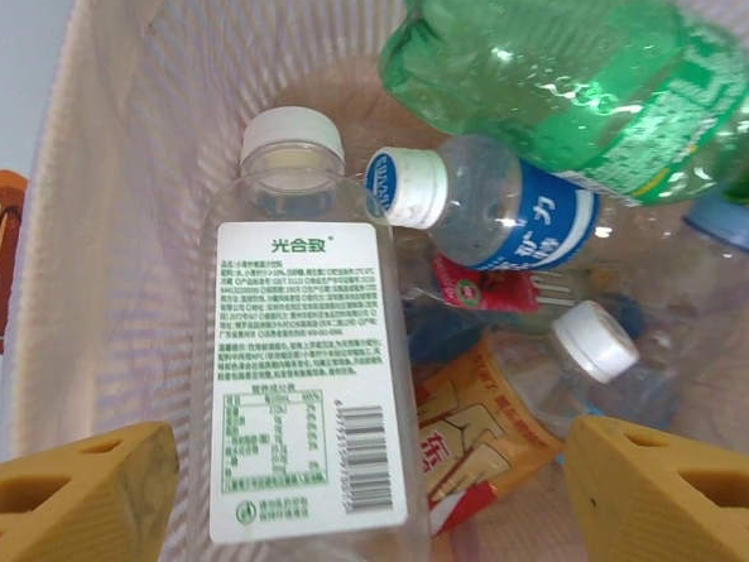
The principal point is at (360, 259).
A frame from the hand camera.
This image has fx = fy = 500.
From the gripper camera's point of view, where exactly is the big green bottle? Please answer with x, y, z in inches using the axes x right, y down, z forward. 2.5, -2.0, 5.5
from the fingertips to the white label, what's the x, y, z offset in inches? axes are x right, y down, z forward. -0.7, 0.0, 2.1
